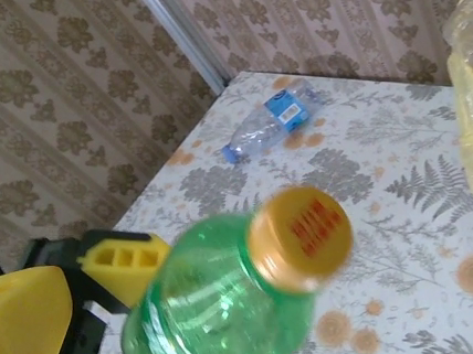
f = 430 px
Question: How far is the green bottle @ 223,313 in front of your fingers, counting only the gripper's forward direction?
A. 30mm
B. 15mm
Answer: A.

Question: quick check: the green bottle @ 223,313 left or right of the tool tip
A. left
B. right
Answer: A.

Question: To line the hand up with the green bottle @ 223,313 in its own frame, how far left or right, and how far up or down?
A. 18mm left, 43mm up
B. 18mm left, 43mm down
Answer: B.

